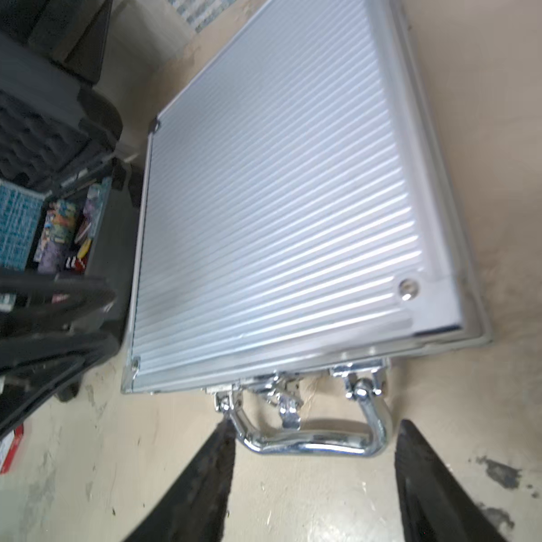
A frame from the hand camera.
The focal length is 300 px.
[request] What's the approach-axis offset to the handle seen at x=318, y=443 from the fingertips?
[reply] Along the tool axis, the handle seen at x=318, y=443 sits beyond the tool tip by 4.8 centimetres.
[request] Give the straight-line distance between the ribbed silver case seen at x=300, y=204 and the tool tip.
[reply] The distance from the fingertips to the ribbed silver case seen at x=300, y=204 is 8.9 centimetres.
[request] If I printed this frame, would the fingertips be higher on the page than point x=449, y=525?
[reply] Yes.
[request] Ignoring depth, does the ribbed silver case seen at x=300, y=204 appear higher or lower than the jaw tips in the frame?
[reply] The ribbed silver case seen at x=300, y=204 is higher in the frame.
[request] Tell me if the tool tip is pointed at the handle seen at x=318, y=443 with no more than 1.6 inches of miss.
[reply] No
